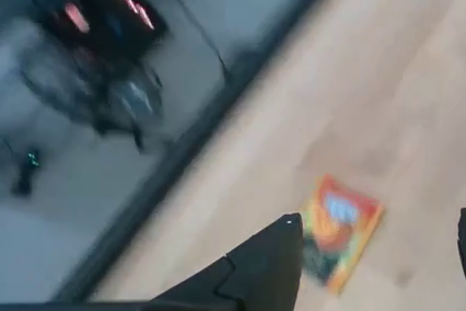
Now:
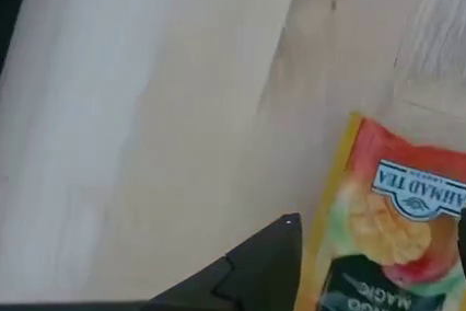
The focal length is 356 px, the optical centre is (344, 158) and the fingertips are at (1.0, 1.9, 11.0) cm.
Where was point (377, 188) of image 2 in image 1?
[324, 205]
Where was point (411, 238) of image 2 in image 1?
[332, 229]
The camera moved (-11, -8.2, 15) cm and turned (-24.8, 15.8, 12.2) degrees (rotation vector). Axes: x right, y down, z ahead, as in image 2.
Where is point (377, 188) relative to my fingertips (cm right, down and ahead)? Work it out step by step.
Match in image 1: (324, 205)
Lens distortion: small
Without the rotation = (324, 205) rotated by (24.8, -15.8, -12.2) degrees = (212, 61)
Parallax in x = 212 - 377 = -165 px
Pixels from centre = 212 - 344 = -132 px
Depth = (focal length · move right - pixels from centre · move ahead) / parallax = (356 · (-11) - (-132) · 15) / (-165) = (-3916 - (-1980)) / (-165) = -1936 / (-165) = 11.7 cm
Right of the camera = (x - centre x) · depth / focal length = (377 - 344) · 11.7 / 356 = 1.1 cm
Down from the camera = (y - centre y) · depth / focal length = (188 - 158) · 11.7 / 356 = 1.0 cm
Offset = (right, down, depth) - fingertips = (1.1, 1.0, 11.7) - (1.0, 1.9, 11.0) = (0.1, -0.9, 0.7) cm
Between the fingers? maybe
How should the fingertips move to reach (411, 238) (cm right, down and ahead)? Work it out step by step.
Match in image 1: (332, 229)
Lens distortion: small
Without the rotation = (332, 229) rotated by (24.8, -15.8, -12.2) degrees = (228, 84)
Parallax in x = 228 - 411 = -183 px
Pixels from centre = 228 - 344 = -116 px
Depth = (focal length · move right - pixels from centre · move ahead) / parallax = (356 · (-11) - (-116) · 15) / (-183) = (-3916 - (-1740)) / (-183) = -2176 / (-183) = 11.9 cm
Right of the camera = (x - centre x) · depth / focal length = (411 - 344) · 11.9 / 356 = 2.2 cm
Down from the camera = (y - centre y) · depth / focal length = (238 - 158) · 11.9 / 356 = 2.7 cm
Offset = (right, down, depth) - fingertips = (2.2, 2.7, 11.9) - (1.0, 1.9, 11.0) = (1.2, 0.8, 0.9) cm
Between the fingers? maybe
